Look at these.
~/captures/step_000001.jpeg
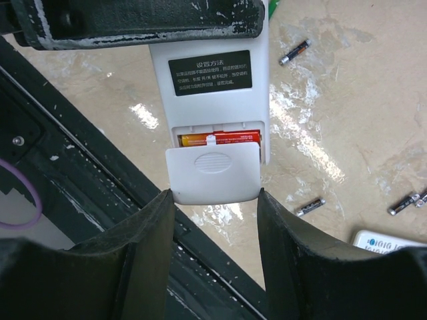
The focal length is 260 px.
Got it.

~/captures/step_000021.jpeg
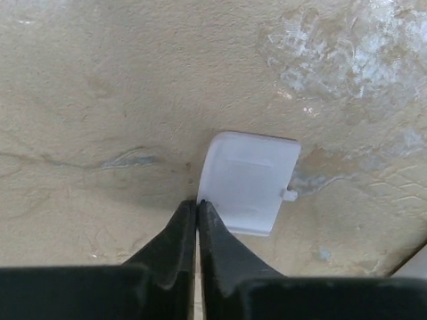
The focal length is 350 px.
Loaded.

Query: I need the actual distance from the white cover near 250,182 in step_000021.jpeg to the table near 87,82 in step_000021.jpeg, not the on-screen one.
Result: approx 7.2 centimetres
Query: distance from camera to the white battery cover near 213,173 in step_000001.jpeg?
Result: About 13.9 centimetres.
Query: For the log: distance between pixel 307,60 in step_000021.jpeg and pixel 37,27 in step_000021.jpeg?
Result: About 8.7 centimetres apart.
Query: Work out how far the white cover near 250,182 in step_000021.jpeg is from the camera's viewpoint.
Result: The white cover near 250,182 in step_000021.jpeg sits about 14.2 centimetres away.
